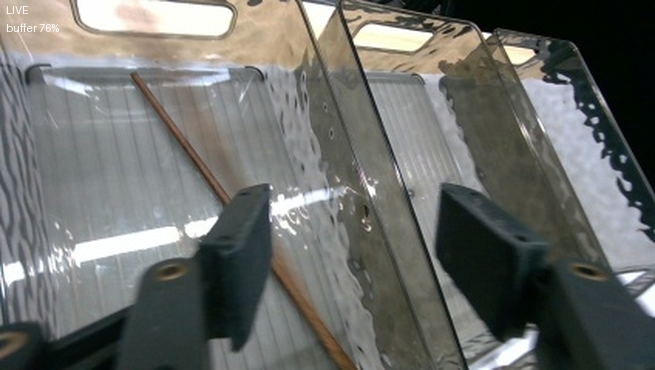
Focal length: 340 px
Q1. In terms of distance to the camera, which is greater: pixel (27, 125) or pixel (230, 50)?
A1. Pixel (230, 50).

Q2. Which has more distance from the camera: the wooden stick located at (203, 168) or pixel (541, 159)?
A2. Pixel (541, 159).

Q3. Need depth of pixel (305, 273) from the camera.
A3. 22.8 centimetres.

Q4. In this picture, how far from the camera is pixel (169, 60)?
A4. 23.4 centimetres.

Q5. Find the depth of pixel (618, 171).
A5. 36.8 centimetres.

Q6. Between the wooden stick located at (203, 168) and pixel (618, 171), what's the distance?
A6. 43.0 centimetres.

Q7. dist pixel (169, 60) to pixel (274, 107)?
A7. 7.9 centimetres.

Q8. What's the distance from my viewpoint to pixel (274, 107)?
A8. 26.3 centimetres.

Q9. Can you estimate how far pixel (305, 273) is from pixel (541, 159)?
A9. 22.9 centimetres.

